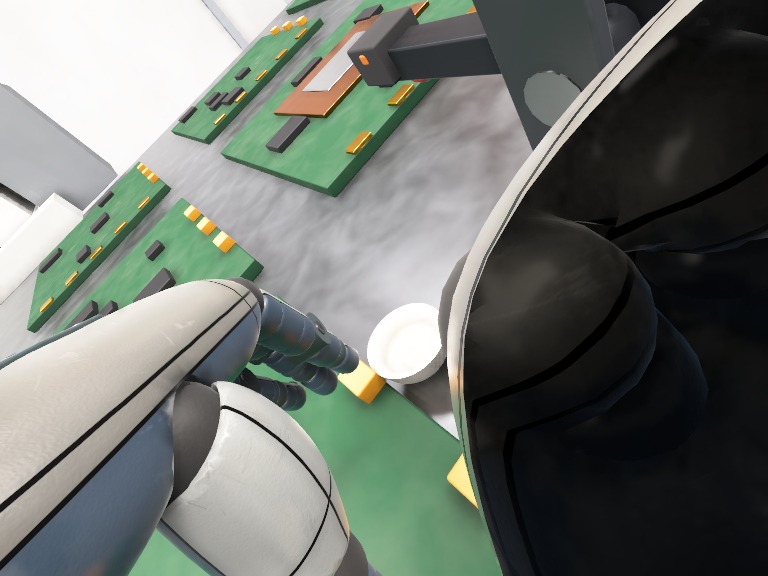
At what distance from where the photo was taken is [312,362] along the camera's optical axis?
0.174 m

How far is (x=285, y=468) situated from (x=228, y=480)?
0.034ft

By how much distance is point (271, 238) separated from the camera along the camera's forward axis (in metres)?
0.552

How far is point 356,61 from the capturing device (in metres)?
0.305

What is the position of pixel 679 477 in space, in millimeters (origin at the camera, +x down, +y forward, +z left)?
(14, 31, -22)

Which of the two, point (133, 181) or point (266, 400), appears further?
point (133, 181)

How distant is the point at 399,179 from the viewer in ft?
1.510

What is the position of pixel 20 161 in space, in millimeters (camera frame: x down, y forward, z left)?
(-418, 1381, 1201)

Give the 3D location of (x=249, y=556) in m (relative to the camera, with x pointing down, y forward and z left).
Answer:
(0.048, 0.075, 0.024)

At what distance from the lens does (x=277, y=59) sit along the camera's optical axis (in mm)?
1061

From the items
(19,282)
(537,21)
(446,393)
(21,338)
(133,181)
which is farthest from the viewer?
(19,282)

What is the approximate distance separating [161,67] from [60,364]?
2953 mm

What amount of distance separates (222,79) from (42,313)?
885 mm

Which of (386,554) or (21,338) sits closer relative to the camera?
(386,554)

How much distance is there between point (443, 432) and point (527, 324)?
0.759ft

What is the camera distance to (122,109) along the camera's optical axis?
2379mm

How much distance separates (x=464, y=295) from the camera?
2.2 centimetres

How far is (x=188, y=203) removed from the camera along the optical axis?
2.583 feet

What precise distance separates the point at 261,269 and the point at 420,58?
32.7 cm

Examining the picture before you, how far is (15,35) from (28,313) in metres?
1.848

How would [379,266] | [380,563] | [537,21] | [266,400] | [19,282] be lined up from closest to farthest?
[266,400] < [537,21] < [380,563] < [379,266] < [19,282]

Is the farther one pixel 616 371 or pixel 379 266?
pixel 379 266

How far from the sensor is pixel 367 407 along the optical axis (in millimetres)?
284
